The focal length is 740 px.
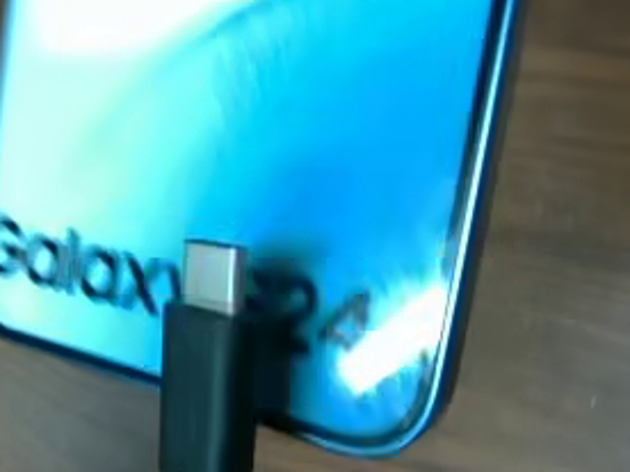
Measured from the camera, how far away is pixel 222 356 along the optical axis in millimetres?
83

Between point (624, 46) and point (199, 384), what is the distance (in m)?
0.254

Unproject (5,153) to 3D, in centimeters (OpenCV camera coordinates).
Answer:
(-4.7, -1.3, 10.8)

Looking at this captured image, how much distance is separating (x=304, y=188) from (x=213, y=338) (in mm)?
21

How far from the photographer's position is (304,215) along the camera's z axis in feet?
0.291

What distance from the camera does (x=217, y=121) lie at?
0.094 meters

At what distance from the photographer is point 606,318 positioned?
0.948 feet

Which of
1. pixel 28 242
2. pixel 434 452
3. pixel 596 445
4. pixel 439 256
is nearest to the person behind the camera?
pixel 439 256

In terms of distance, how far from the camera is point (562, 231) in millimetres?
300

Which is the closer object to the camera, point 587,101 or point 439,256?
point 439,256

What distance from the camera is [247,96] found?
0.305 feet

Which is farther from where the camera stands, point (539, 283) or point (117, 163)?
point (539, 283)

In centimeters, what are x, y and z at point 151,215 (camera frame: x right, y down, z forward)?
(-2.2, -0.3, 9.6)

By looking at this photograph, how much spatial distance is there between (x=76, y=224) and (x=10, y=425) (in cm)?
50.2

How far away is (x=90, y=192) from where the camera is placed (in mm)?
101

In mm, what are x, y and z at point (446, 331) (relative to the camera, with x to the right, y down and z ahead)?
(14, 10, 82)

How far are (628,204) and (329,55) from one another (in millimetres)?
226

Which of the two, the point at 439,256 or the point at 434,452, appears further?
the point at 434,452

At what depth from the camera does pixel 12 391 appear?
21.09 inches

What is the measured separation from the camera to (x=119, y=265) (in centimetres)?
9.8

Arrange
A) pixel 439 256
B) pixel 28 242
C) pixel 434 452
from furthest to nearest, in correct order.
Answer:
pixel 434 452 → pixel 28 242 → pixel 439 256

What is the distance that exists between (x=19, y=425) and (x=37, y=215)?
0.484 metres
